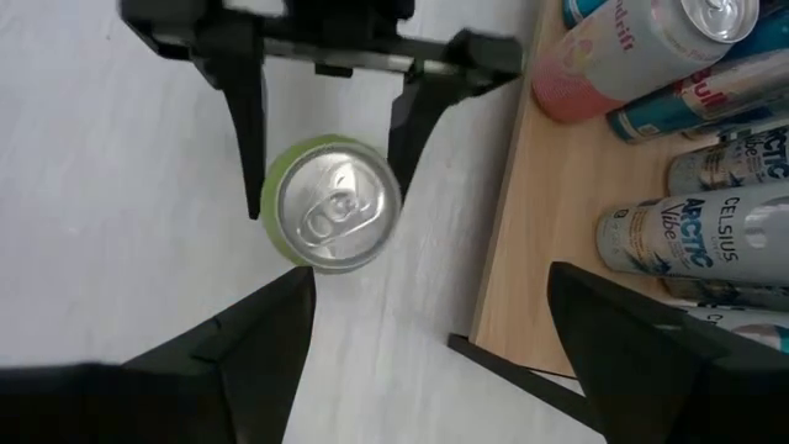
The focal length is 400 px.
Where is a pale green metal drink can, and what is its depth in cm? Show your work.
Location: (331, 204)
Endpoints: (268, 184), (396, 223)
Apparent size = sqrt((396 - 268)^2 + (223 - 184)^2) = 134 px
Actual size ≈ 6.2 cm
Distance = focal length * actual size / apparent size = 400 * 6.2 / 134 = 18.5 cm
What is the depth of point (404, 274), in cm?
32.9
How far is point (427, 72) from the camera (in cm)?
20.0
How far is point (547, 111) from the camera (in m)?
0.315
